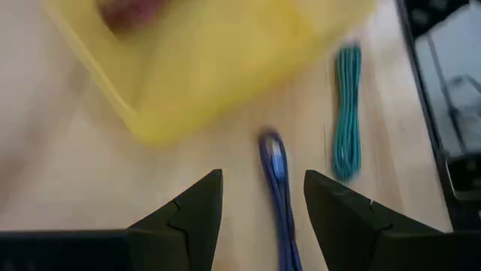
Input: Is the yellow bin at (218,68) beyond where the jaws end up after a 30 centimetres advance along their pointing direction?
Output: no
Input: Measure the sideways offset of the yellow bin at (218,68) from the jaws. Roughly is fine. Don't use digits.
Output: left by three centimetres
Input: In this wrist-cam shot, should you move up or down to point straight at the yellow bin at (218,68)?
Output: up
